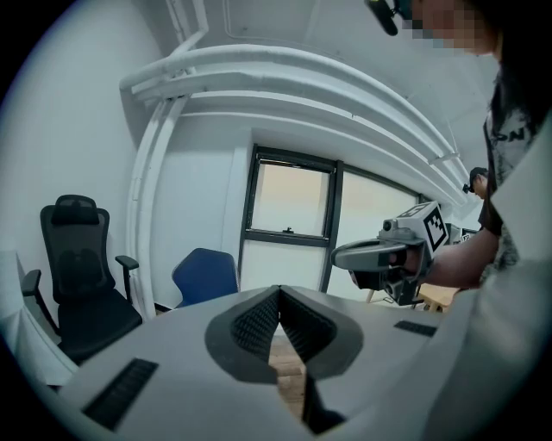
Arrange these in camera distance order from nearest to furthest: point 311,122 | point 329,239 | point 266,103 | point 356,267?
point 356,267, point 266,103, point 311,122, point 329,239

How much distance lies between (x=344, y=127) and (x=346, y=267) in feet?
4.640

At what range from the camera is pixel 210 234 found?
36.91 inches

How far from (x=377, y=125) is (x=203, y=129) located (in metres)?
1.526

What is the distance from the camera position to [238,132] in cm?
93.8

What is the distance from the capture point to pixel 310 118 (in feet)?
3.252

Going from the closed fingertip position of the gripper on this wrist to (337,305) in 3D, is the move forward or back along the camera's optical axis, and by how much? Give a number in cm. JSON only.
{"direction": "back", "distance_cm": 4.0}

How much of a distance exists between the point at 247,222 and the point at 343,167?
1.180m

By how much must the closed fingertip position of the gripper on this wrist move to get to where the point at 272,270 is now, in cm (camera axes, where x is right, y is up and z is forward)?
(-5.2, -46.7, 119.6)

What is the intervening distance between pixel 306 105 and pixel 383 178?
1.314 metres

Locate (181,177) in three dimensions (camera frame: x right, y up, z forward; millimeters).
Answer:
(-787, 354, 914)

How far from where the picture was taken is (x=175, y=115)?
71.0cm

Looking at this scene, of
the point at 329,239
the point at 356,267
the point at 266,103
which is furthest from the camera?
the point at 329,239

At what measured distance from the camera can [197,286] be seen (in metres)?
0.707

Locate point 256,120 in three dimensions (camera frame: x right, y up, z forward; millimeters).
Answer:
(-169, 860, 946)

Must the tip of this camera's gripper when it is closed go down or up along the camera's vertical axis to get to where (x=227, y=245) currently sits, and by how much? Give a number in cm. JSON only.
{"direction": "down", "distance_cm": 13.4}

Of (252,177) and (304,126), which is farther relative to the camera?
(252,177)

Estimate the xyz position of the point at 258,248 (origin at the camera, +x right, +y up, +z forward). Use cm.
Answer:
(-18.2, -28.5, 128.8)

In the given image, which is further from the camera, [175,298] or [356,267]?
[175,298]

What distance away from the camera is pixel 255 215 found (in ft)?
4.315

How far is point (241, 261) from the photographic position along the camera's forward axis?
1.270 metres

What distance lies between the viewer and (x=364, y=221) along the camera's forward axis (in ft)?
4.521

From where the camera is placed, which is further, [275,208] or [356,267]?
[275,208]

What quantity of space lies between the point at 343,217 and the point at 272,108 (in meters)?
1.301

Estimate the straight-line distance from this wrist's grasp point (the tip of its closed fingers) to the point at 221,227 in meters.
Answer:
0.936

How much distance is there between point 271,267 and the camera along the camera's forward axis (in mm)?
1305

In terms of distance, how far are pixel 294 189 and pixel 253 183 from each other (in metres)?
0.432
